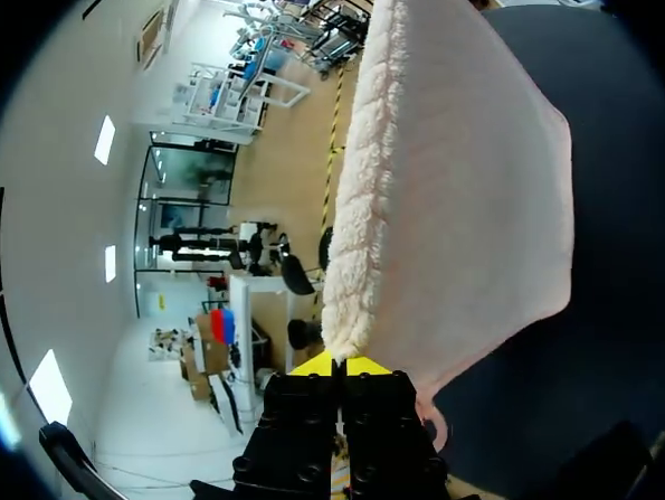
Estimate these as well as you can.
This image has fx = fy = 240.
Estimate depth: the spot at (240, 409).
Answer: It's roughly 145.9 centimeters from the lens.
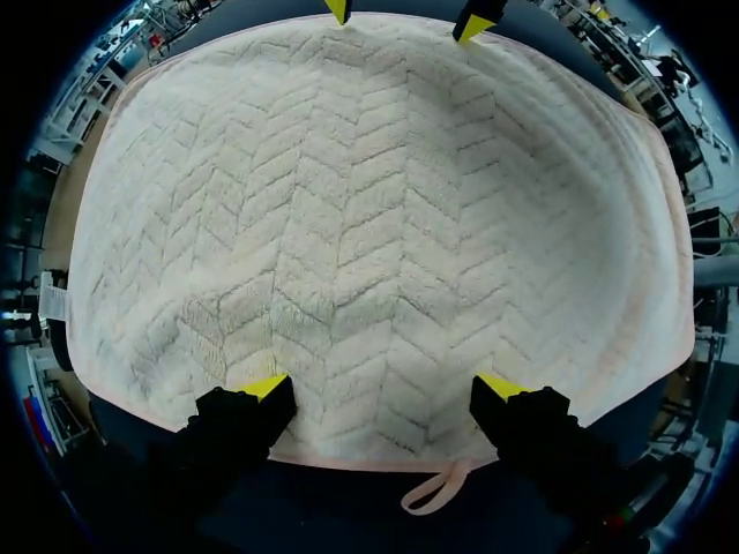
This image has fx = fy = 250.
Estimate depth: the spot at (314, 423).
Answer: It's roughly 9.7 centimeters from the lens.
